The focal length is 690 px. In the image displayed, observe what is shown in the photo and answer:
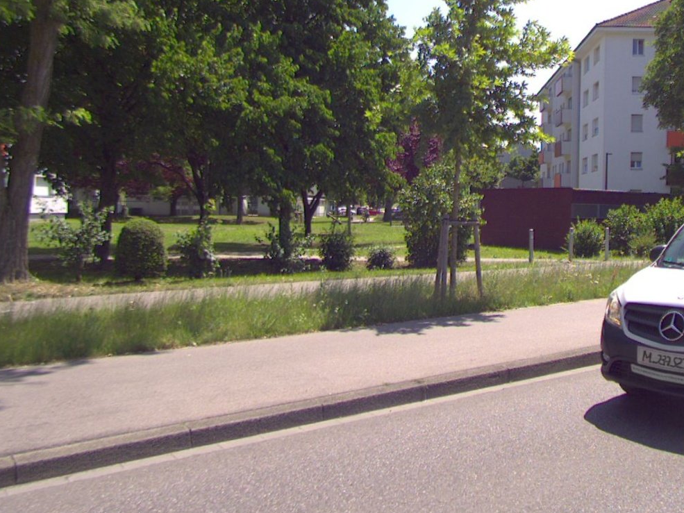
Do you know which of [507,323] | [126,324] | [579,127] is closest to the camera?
[126,324]

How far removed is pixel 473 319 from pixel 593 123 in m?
47.1

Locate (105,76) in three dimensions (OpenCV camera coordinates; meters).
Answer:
(-6.02, -4.46, 18.22)

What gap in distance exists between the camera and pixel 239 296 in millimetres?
9064

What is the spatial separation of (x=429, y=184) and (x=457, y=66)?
278 inches

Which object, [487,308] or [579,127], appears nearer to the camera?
[487,308]

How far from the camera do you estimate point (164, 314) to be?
26.0 ft

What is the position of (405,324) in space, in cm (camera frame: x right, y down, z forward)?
(80, 80, 848)

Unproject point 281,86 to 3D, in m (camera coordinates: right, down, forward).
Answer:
(-1.42, -3.95, 16.66)

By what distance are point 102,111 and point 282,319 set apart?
36.3 feet

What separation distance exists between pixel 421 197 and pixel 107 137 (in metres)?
7.56

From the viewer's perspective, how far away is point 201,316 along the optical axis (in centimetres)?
832

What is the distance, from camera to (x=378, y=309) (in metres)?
8.82

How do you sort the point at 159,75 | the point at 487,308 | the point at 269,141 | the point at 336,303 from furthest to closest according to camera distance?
the point at 269,141 > the point at 159,75 > the point at 487,308 > the point at 336,303

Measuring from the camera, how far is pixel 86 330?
23.9 ft

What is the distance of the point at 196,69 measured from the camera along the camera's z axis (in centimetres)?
1412

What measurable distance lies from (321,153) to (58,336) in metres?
11.0

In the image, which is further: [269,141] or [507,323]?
[269,141]

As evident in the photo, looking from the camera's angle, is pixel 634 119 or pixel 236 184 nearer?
pixel 236 184

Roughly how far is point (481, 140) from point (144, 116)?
10.8 meters

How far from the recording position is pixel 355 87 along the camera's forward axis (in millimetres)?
17362

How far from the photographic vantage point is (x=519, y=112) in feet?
34.2

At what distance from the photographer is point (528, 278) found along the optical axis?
35.4ft
